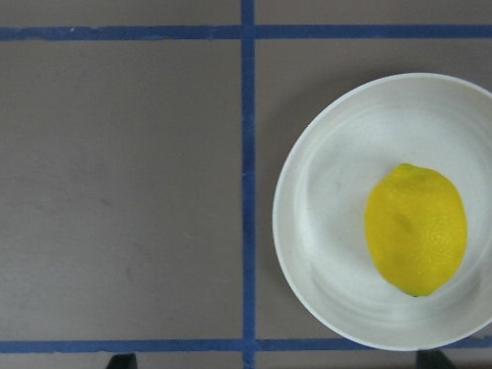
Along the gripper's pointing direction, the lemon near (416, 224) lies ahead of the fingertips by 13.1 cm.
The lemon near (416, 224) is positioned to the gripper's right.
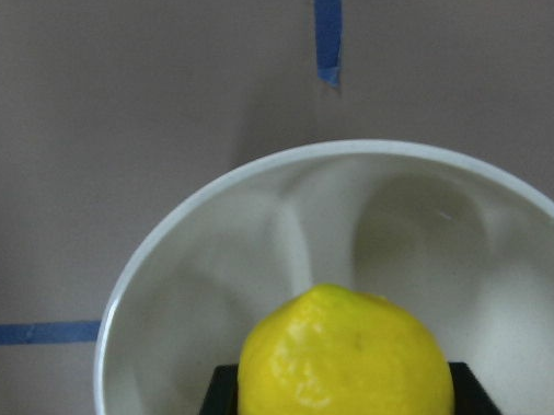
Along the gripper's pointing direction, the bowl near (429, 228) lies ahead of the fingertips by 4.7 cm.
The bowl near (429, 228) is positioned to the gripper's right.
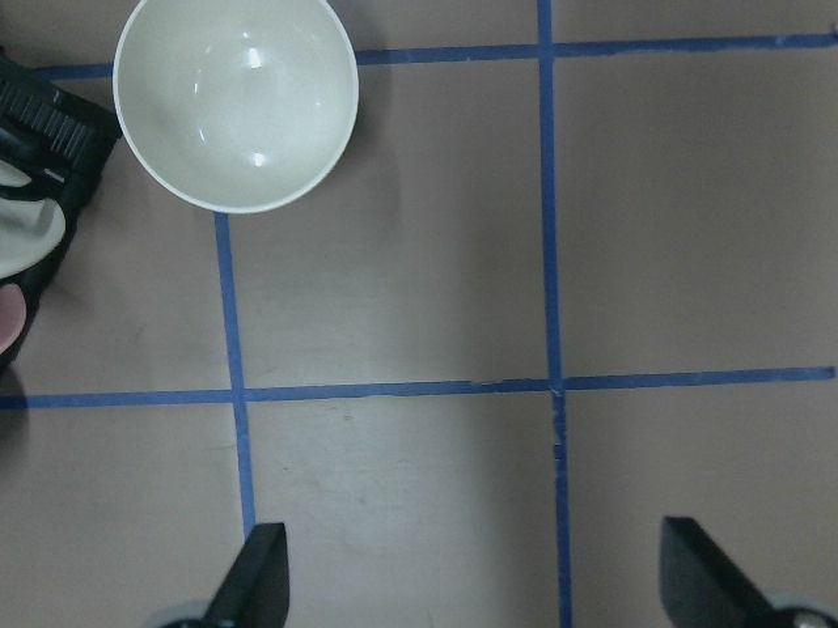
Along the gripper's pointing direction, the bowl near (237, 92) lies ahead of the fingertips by 29.9 cm.
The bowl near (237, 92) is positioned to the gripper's left.
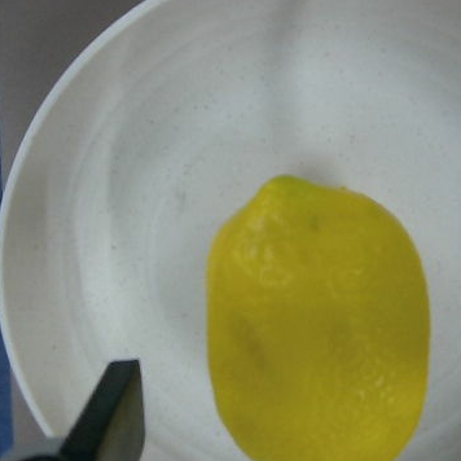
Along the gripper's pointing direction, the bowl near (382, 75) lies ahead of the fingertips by 3.9 cm.
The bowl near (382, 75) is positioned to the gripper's right.
